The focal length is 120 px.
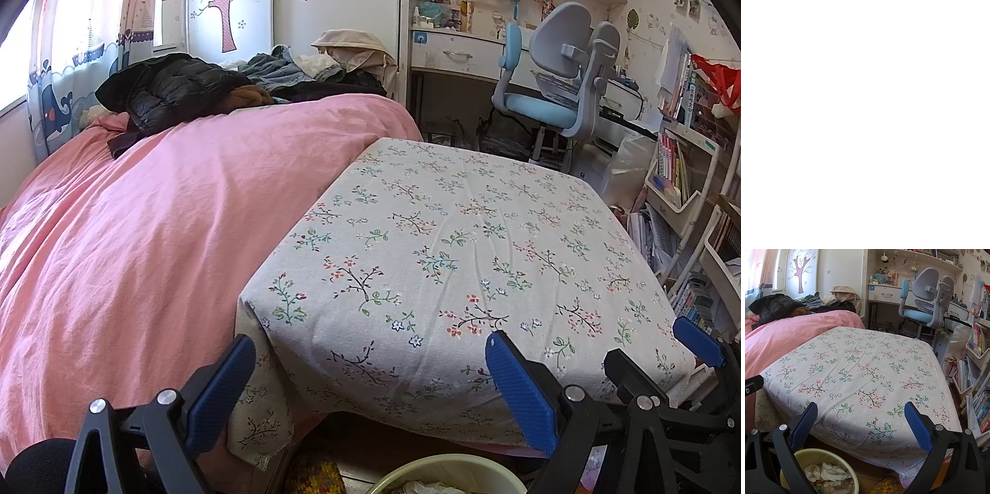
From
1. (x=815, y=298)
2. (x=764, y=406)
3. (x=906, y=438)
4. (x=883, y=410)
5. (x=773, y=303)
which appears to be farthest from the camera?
(x=815, y=298)

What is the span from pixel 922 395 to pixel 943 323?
81.6 centimetres

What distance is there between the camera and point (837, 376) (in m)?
0.260

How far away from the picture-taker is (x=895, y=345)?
444 mm

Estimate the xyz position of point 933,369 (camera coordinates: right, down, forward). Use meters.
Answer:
(0.205, -0.007, 0.317)

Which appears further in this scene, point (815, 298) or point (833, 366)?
point (815, 298)

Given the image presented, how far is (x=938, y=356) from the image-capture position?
3.525 feet

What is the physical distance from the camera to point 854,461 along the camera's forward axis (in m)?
0.385

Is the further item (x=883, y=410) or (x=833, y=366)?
(x=833, y=366)

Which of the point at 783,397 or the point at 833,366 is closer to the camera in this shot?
the point at 783,397

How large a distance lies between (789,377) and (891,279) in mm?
1724

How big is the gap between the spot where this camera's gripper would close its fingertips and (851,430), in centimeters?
7.2

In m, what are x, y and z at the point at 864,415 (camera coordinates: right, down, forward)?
(-0.004, 0.071, 0.176)

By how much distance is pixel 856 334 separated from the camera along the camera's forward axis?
0.515 meters

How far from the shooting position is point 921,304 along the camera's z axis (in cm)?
76.2

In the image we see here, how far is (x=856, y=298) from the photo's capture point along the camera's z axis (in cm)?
102.3

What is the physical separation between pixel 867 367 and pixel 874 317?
154.5 cm

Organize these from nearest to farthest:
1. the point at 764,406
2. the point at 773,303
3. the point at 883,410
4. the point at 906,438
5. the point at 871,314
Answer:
the point at 906,438 → the point at 883,410 → the point at 764,406 → the point at 773,303 → the point at 871,314

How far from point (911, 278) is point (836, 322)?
1.508 m

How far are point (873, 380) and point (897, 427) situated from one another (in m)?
0.124

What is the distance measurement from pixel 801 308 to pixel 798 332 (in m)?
0.647

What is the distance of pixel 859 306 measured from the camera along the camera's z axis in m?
1.112

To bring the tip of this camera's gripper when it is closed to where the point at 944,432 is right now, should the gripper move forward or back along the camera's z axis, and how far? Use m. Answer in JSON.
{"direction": "back", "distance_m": 0.071}

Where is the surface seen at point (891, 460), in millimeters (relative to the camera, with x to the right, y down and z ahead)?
(65, 223, 225)

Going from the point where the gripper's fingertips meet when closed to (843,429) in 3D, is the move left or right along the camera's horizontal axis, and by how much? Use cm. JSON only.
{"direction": "left", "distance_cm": 3.2}

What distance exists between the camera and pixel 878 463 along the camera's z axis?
25.8 cm

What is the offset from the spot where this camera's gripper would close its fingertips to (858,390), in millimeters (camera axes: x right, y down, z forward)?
(-11, 0, 99)
